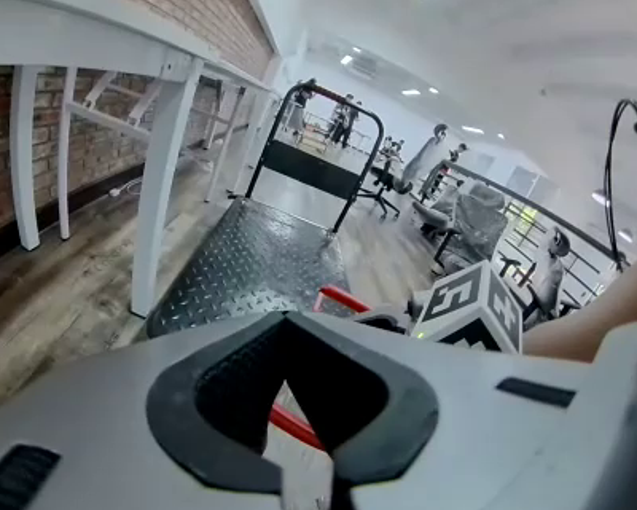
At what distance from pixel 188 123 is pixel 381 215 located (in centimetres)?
219.5

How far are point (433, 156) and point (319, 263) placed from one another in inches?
83.52

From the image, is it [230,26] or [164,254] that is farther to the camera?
[230,26]

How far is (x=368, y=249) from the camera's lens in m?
1.866

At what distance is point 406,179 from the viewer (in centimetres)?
248.7

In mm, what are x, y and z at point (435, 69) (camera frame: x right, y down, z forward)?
(2158, -3018, 3215)

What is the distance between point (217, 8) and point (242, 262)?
1.649 m

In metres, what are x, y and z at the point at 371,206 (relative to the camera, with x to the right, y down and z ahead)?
(0.655, -0.572, 2.882)

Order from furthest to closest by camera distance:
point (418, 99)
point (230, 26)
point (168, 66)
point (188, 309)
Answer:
1. point (418, 99)
2. point (230, 26)
3. point (188, 309)
4. point (168, 66)

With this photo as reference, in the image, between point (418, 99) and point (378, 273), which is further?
point (418, 99)

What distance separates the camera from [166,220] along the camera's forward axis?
3.328 feet

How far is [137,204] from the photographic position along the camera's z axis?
3.220ft

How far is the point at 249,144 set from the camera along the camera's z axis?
137.2cm

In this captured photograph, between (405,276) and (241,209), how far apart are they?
4.158ft

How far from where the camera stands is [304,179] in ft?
3.641

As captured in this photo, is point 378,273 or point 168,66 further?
point 378,273

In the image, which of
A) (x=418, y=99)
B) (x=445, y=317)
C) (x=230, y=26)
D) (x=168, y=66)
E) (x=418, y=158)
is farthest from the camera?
(x=418, y=99)

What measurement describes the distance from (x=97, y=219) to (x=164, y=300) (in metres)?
0.641

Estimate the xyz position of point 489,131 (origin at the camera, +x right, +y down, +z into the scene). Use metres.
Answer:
(3.593, -2.282, 4.053)

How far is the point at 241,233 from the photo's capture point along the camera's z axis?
0.948m

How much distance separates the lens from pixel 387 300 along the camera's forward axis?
1432 millimetres

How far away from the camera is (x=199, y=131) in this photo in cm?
178.9

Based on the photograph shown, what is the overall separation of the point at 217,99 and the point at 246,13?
1.374 m
